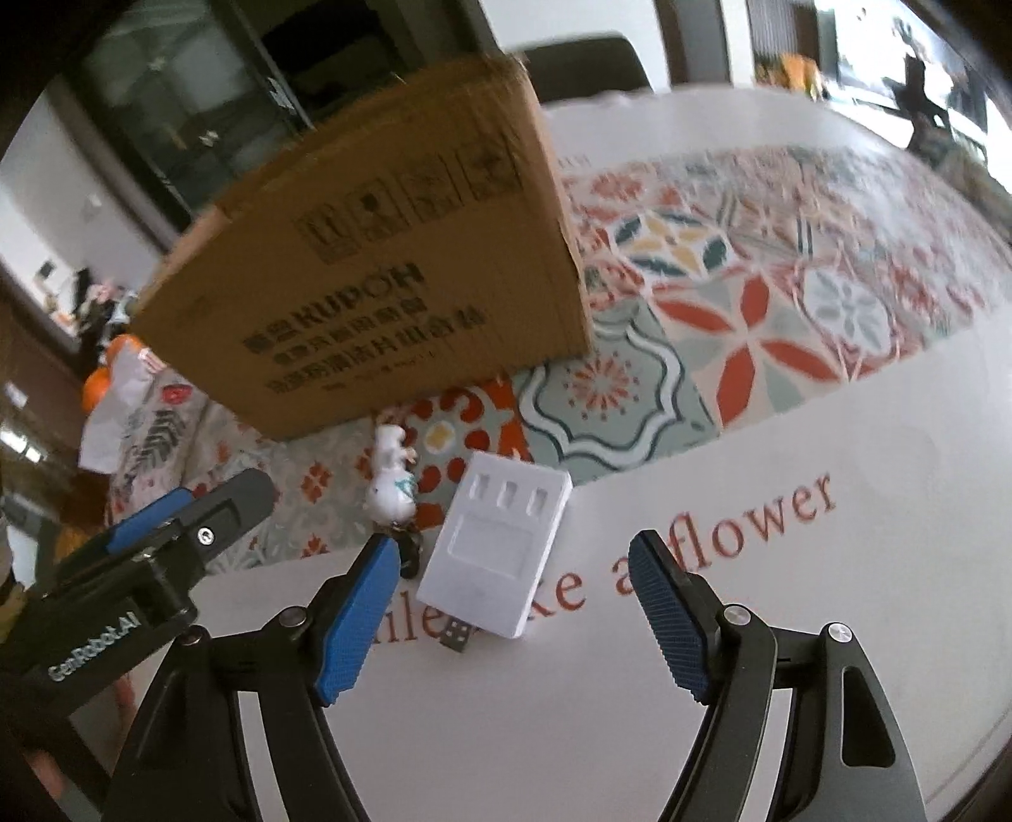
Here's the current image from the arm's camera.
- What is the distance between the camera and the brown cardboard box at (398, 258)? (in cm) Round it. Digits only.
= 14
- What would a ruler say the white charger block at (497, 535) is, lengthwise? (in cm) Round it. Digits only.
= 7
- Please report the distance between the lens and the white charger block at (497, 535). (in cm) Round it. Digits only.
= 16
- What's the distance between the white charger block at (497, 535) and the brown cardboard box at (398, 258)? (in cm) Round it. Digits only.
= 12
